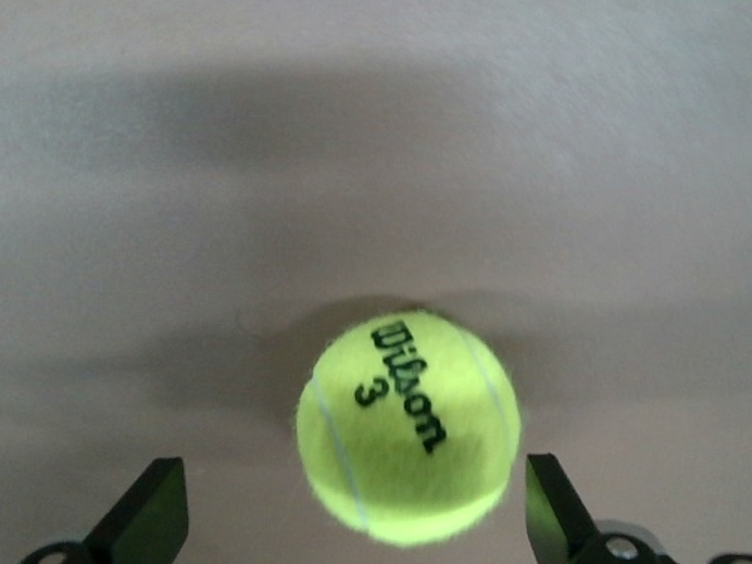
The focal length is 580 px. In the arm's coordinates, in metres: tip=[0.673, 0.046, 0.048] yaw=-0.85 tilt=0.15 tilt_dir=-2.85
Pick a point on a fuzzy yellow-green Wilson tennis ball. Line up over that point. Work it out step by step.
Fuzzy yellow-green Wilson tennis ball: at (409, 415)
Spot straight below the gripper: (356, 467)
Error right in the picture ≈ 0.016 m
Error up in the picture ≈ 0.019 m
Picture right, in the arm's axes = (cos(yaw), sin(yaw)) = (cos(-0.85), sin(-0.85)) = (0.660, -0.751)
Picture up, in the arm's axes = (-sin(yaw), cos(yaw)) = (0.751, 0.660)
Move = error right × picture right + error up × picture up = 0.016 × (0.660, -0.751) + 0.019 × (0.751, 0.660) = (0.025, 0.001) m
Goal = tip + move = (0.673, 0.046) + (0.025, 0.001) = (0.698, 0.047) m
Distance to move = √(0.025² + 0.001²) = 0.025 m
Already lined up (within 0.02 m)? 0.025 ≥ 0.02, so no
